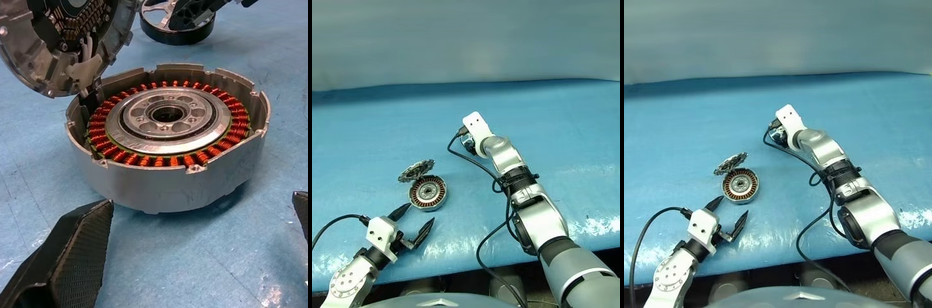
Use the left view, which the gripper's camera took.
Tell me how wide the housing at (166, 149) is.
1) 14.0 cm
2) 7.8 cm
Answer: 2)
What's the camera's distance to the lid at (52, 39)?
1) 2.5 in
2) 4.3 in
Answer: 2)
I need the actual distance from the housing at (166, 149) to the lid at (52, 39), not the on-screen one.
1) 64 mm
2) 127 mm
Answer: 1)
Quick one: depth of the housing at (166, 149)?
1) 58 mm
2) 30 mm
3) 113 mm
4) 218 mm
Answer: 3)
